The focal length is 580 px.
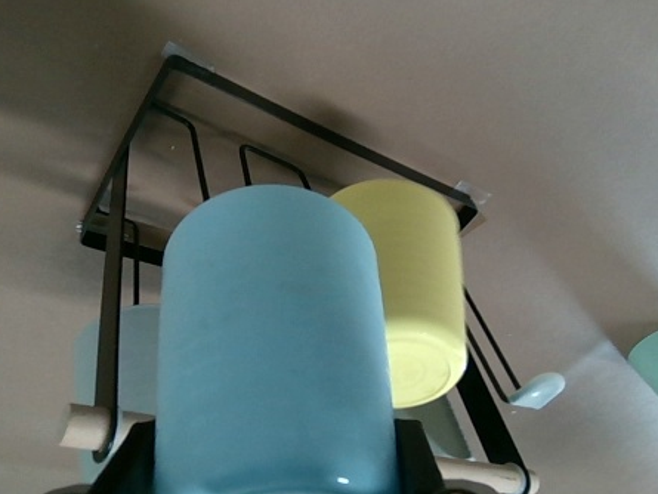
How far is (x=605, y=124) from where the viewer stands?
1.279 feet

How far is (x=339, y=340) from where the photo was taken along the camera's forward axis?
0.135 metres

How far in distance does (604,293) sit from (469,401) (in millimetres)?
267

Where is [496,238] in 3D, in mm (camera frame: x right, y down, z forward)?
(129, -7, 447)

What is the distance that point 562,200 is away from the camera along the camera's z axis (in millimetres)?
433

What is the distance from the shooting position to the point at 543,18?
0.322 meters

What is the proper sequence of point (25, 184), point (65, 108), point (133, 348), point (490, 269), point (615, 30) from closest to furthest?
point (133, 348), point (65, 108), point (25, 184), point (615, 30), point (490, 269)

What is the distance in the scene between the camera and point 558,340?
577 millimetres

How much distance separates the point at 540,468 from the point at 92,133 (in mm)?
760

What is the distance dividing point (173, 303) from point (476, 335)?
430 millimetres

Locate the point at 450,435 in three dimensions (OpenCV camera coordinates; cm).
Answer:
(6.8, 10.5, 32.5)

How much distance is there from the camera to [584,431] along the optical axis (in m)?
0.760

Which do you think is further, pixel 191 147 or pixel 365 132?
pixel 365 132

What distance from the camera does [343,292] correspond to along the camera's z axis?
14.6 centimetres

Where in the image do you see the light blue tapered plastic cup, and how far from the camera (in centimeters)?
(275, 369), 12.5 centimeters

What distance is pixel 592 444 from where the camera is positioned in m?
0.799

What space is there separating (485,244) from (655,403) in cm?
47.2

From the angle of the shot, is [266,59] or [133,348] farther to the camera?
[266,59]
